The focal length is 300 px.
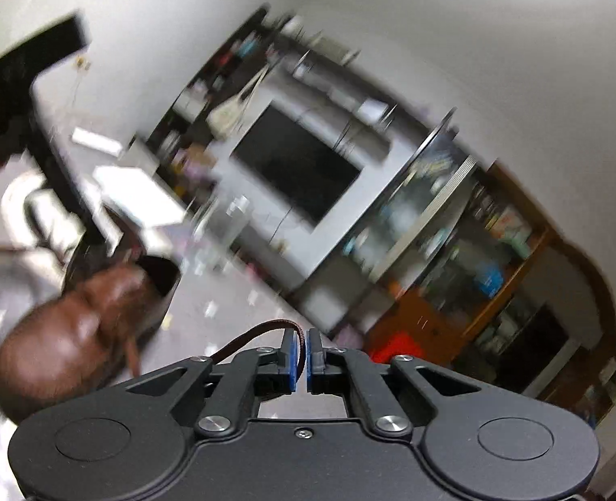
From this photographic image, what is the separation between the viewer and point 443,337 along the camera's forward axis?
2240 millimetres

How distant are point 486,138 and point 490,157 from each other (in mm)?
163

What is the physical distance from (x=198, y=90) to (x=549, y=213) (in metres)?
3.244

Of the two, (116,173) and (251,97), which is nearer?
(116,173)

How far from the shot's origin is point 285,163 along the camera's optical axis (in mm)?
2456

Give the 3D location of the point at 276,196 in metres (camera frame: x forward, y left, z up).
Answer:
(2.507, 0.268, 0.455)

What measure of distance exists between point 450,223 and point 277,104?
1.761 meters

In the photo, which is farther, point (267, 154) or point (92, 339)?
point (267, 154)

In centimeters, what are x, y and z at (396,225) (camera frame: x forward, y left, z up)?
(205.7, -61.8, 18.0)

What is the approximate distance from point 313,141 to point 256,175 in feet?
1.851

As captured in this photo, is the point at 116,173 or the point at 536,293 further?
the point at 536,293

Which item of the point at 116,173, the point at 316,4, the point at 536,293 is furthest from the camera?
the point at 536,293

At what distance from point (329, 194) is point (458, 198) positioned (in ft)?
3.363

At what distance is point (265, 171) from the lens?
8.211ft

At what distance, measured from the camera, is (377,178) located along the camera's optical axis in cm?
231.1

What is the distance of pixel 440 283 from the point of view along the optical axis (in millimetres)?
2395

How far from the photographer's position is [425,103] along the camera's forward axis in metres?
2.051

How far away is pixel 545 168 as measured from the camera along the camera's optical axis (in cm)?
191.8

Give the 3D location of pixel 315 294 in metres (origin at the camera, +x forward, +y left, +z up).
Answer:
(2.370, -0.061, -0.342)

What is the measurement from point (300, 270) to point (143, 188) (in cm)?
184.3

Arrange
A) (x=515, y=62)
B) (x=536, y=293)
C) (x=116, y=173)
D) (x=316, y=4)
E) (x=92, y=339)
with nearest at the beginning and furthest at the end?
(x=92, y=339) < (x=116, y=173) < (x=515, y=62) < (x=316, y=4) < (x=536, y=293)

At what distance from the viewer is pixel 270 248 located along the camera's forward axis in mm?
2388

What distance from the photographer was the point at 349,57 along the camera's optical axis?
205.3 centimetres
